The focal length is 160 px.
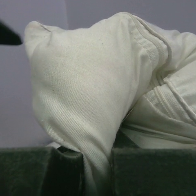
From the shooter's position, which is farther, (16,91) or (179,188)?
(16,91)

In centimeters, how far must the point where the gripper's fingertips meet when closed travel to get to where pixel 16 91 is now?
64.3

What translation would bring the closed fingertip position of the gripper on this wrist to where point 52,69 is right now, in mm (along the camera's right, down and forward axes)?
(-29, -34, -60)

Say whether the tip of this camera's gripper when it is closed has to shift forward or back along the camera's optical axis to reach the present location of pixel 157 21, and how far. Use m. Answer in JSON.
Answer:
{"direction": "forward", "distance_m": 0.356}

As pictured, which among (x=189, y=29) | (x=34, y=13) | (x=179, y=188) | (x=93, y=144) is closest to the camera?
(x=179, y=188)

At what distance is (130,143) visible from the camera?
3.22 inches

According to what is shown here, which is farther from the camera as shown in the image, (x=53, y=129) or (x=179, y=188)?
(x=53, y=129)

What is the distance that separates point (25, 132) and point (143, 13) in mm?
700

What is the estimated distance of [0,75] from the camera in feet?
2.089

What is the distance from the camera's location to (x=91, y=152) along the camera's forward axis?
0.070m

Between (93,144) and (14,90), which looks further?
(14,90)

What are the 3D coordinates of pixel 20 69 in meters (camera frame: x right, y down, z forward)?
(-0.317, -0.116, 0.679)

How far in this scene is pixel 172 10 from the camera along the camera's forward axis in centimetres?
46.7

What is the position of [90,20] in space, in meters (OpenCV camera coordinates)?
(-0.031, -0.325, 0.678)

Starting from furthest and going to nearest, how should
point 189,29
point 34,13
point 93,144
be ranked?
point 34,13 → point 189,29 → point 93,144

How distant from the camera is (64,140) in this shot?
0.251 feet

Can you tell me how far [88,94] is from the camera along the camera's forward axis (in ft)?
0.268

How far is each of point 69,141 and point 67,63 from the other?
40mm

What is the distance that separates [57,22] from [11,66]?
11.03 inches

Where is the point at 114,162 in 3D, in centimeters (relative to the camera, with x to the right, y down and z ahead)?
(0.3, 1.3, 3.2)

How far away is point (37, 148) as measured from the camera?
35 millimetres

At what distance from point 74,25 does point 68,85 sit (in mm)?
745

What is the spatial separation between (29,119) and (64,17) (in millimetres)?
496

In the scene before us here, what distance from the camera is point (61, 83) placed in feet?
0.277

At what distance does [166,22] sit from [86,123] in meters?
0.530

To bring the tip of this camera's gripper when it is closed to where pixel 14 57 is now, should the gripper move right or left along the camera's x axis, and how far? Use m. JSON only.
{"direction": "left", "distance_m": 0.332}

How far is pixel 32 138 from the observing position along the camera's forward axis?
2.609 ft
